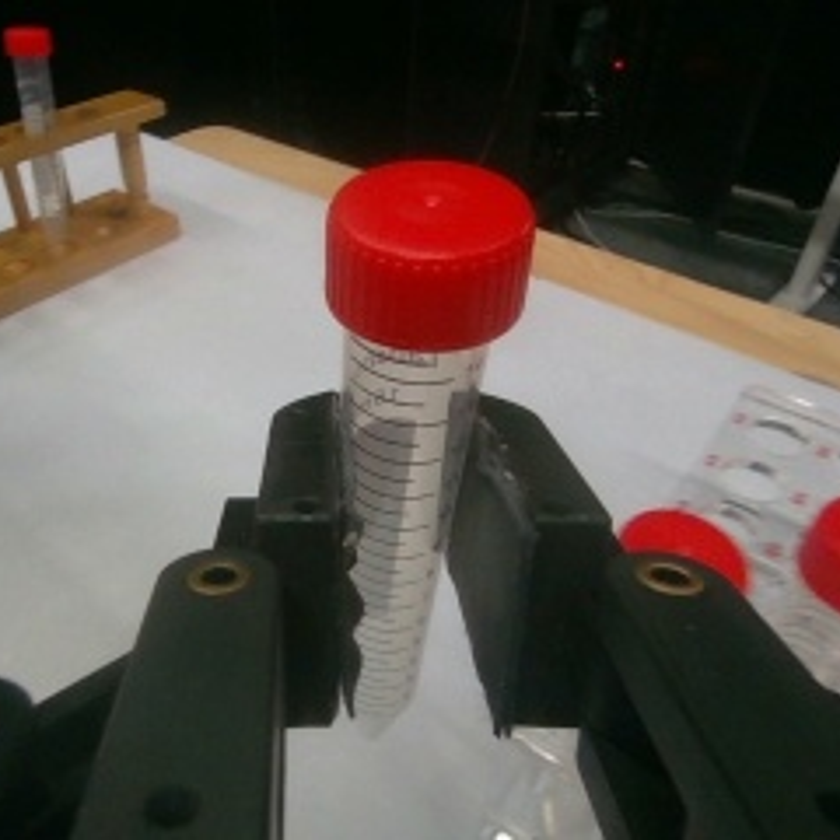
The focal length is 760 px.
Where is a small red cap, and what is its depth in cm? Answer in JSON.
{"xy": [432, 222], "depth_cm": 6.1}
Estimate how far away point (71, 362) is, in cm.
38.3
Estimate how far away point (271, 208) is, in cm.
52.0
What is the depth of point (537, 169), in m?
1.69
